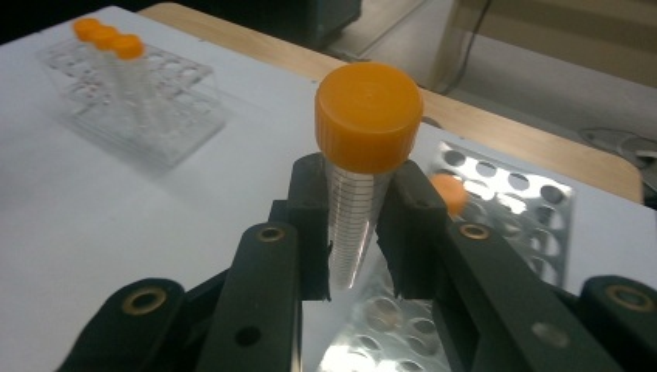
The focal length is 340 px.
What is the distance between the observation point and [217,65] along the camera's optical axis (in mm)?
462

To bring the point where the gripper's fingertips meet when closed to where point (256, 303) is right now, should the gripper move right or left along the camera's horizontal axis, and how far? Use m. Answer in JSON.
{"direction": "left", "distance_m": 0.020}

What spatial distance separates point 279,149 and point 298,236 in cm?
29.8

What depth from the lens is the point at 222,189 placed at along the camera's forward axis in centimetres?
32.2

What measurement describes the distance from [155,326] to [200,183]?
29.1 centimetres

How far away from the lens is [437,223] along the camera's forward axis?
0.077 meters

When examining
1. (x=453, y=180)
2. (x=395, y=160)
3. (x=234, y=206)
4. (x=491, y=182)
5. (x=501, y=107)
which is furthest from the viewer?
(x=501, y=107)

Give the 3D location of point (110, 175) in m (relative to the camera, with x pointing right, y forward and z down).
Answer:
(-0.211, 0.325, -0.009)

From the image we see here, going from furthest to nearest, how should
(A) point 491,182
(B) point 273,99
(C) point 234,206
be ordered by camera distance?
(B) point 273,99, (C) point 234,206, (A) point 491,182

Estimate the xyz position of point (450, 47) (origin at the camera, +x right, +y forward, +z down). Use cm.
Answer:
(54.6, 150.2, -62.0)

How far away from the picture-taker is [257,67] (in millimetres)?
465

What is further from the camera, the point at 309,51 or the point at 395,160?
the point at 309,51

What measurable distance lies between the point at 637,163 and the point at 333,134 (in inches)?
74.74

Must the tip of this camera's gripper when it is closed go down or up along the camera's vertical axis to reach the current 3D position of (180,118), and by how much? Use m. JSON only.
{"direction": "up", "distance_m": 0.073}

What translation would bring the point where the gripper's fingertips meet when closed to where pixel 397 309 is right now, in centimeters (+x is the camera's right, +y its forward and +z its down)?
(2.9, 6.9, 6.0)

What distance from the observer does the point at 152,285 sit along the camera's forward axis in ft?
0.197

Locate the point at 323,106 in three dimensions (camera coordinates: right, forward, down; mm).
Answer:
(-1, 58, -14)

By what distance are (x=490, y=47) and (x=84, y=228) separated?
2.322 m

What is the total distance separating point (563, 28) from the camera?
1.197 meters

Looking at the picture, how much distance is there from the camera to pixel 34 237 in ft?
0.908

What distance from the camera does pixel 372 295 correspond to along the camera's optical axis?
0.608 feet

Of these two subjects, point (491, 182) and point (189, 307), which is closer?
point (189, 307)

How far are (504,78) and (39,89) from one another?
6.506 feet

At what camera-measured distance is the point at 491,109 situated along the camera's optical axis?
5.317 ft

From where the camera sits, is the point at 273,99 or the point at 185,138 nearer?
the point at 185,138

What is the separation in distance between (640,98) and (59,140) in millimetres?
2432

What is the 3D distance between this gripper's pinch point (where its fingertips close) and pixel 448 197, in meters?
0.069
